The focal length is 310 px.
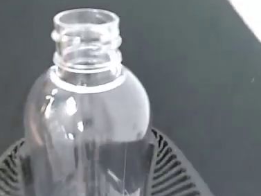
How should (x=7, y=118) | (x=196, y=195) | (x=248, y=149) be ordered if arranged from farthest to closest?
(x=248, y=149), (x=7, y=118), (x=196, y=195)

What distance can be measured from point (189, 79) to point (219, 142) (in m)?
0.058

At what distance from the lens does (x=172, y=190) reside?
0.098m

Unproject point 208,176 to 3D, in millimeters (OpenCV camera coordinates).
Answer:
(56, 57, 233)

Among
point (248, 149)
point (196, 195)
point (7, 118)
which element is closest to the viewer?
point (196, 195)

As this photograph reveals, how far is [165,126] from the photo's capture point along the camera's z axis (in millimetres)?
242

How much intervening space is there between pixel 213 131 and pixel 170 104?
1.59 inches

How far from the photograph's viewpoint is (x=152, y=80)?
0.260 m

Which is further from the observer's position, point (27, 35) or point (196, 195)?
point (27, 35)

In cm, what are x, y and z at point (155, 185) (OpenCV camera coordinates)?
(0.8, 2.8, 10.2)

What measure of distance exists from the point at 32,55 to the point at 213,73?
0.521ft

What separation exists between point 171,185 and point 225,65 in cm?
22.1

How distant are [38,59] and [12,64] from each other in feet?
0.064

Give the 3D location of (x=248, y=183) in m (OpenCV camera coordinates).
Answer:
(0.089, 0.065, 0.245)

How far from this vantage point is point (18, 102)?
0.209 m

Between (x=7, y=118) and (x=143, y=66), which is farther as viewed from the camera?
(x=143, y=66)

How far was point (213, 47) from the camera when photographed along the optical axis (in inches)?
12.01

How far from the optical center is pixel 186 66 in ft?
0.921

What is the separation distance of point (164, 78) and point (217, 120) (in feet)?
0.182

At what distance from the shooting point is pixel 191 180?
0.335 ft

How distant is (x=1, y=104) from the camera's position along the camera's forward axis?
205 millimetres

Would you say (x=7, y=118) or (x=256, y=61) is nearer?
(x=7, y=118)

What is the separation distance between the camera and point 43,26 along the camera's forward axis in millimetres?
245
